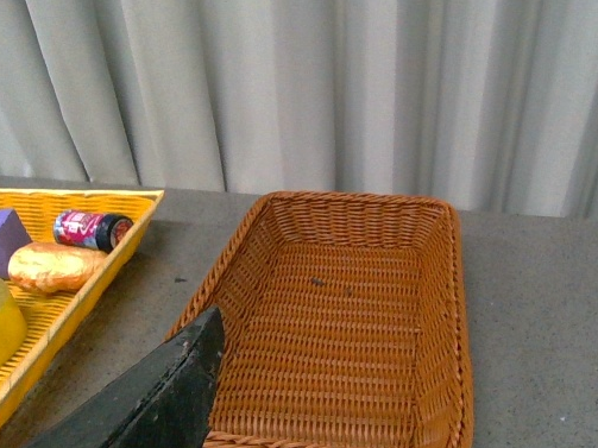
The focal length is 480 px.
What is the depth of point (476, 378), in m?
0.43
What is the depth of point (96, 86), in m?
0.66
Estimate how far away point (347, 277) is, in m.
0.54
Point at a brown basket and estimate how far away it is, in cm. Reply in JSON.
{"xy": [447, 397], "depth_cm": 35.4}
